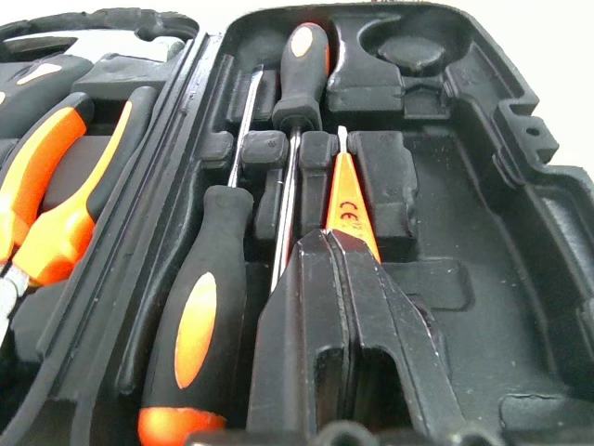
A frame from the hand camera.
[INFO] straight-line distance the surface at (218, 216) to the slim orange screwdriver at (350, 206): 4.3 cm
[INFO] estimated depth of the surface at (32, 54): 21.5 cm
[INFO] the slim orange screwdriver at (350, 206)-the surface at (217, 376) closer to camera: the surface at (217, 376)
